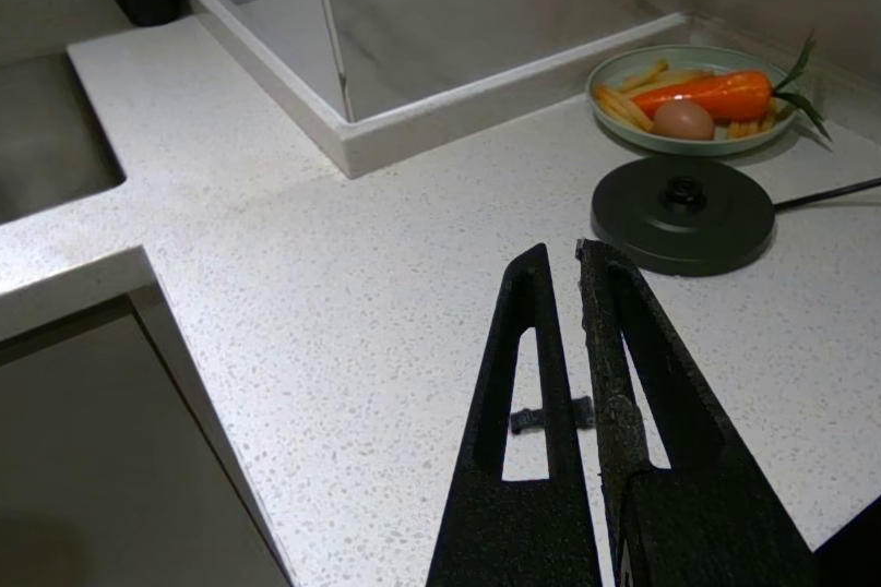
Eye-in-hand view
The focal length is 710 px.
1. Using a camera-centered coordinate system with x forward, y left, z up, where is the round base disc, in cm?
(54.8, -12.3, 5.9)
